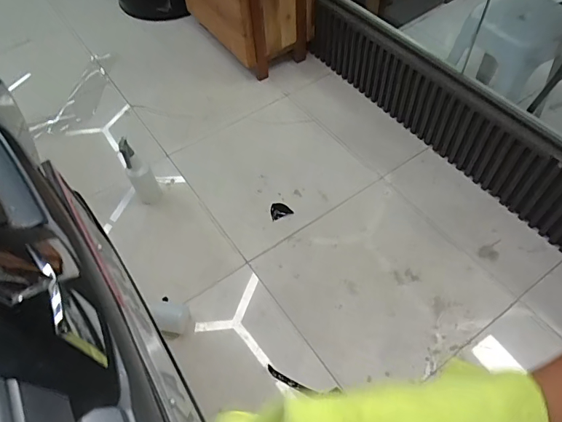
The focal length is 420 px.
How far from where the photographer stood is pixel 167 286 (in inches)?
52.33

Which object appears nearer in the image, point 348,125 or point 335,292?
point 335,292

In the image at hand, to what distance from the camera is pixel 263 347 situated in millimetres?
1204

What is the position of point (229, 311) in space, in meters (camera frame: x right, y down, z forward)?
(-0.163, 0.318, 1.328)

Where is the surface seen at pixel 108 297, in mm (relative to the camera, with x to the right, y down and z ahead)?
(-177, 89, 429)

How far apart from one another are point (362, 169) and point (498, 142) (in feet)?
1.617

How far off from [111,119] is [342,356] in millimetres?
1406

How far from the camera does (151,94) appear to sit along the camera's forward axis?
1.944 meters

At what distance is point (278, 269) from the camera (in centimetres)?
135.9

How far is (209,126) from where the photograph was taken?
1673 mm

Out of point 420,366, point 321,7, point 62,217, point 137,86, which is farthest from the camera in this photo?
point 137,86

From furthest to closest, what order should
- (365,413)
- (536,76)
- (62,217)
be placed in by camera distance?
(536,76) → (62,217) → (365,413)

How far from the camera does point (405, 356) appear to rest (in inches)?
46.27

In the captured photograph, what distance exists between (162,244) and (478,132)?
111.9cm

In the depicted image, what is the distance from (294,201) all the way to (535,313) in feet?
2.691

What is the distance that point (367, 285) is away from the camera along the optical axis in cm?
130.5

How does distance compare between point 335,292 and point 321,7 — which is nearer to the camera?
point 335,292

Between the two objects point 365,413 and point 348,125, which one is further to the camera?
point 348,125

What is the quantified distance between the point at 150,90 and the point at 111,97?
0.179m

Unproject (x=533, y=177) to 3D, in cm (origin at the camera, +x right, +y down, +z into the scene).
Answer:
(77.8, -10.4, 128.6)

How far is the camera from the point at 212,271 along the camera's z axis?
4.550 feet

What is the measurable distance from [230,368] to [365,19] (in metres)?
1.319

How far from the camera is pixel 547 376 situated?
283 millimetres
